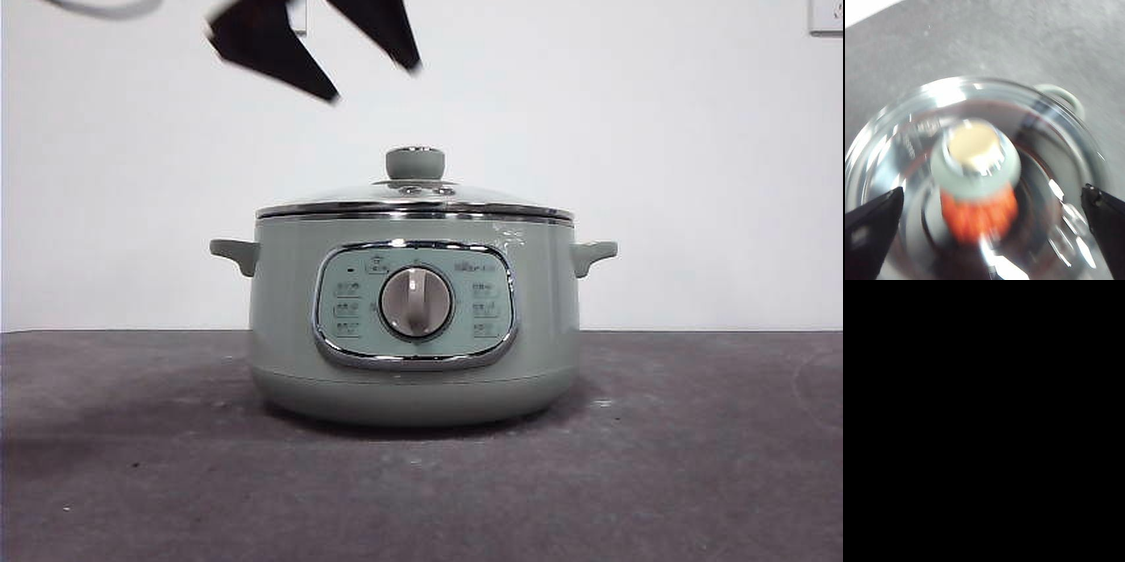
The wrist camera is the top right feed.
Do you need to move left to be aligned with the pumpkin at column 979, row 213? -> Yes.
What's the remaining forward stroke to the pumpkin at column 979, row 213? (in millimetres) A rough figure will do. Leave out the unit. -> 104
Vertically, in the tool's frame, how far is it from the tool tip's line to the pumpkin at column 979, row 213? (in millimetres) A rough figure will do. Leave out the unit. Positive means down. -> 87
